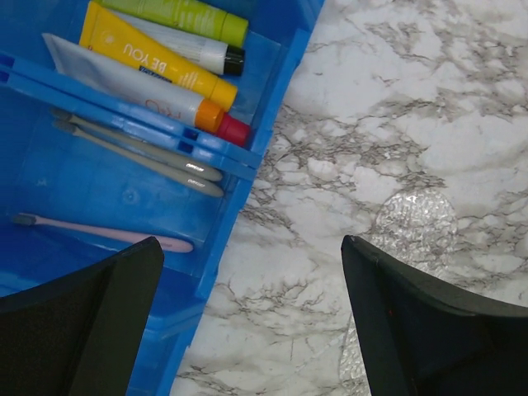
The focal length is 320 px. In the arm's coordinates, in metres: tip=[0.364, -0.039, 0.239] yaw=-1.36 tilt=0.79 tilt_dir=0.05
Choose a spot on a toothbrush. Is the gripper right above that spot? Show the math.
Toothbrush: pixel (25, 219)
Where the gripper would land: (231, 205)
Offset right in the picture: about -0.207 m
Offset up in the picture: about -0.014 m
Picture right, in the arm's axes = (cos(yaw), sin(yaw)) = (cos(-1.36), sin(-1.36)) = (0.209, -0.978)
Picture up, in the arm's axes = (-sin(yaw), cos(yaw)) = (0.978, 0.209)
Move = offset right * picture right + offset up * picture up = -0.207 * (0.209, -0.978) + (-0.014) * (0.978, 0.209) = (-0.057, 0.200) m
New position = tip + move = (0.364, -0.039) + (-0.057, 0.200) = (0.307, 0.161) m
Length of the move = sqrt((-0.057)^2 + 0.200^2) = 0.208 m
Lined up (within 0.02 m)? 0.208 >= 0.02, so no
